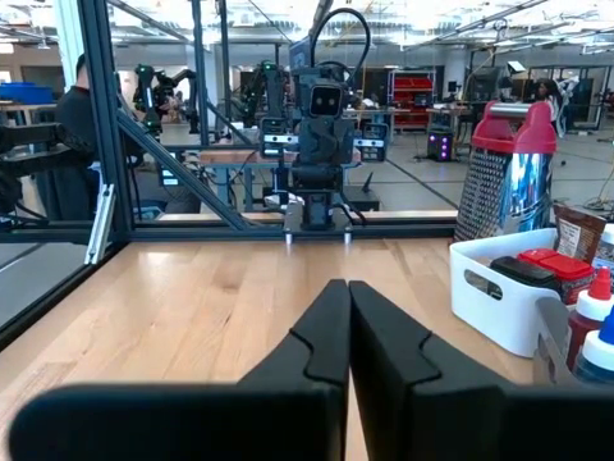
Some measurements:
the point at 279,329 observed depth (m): 0.5
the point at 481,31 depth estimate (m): 4.5
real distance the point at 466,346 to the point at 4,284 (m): 2.9
